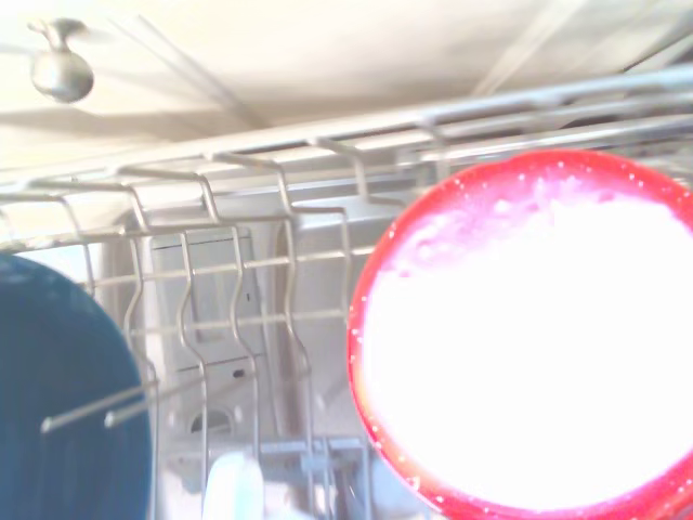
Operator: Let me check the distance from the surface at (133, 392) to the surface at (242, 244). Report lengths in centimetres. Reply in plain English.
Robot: Somewhere around 19.3 centimetres.
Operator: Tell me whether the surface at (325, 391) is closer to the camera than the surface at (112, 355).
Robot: no
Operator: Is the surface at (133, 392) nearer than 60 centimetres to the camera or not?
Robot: yes
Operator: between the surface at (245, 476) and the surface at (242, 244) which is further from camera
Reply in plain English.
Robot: The surface at (242, 244).
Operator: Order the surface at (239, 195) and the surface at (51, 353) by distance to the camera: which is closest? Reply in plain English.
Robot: The surface at (51, 353) is closer.
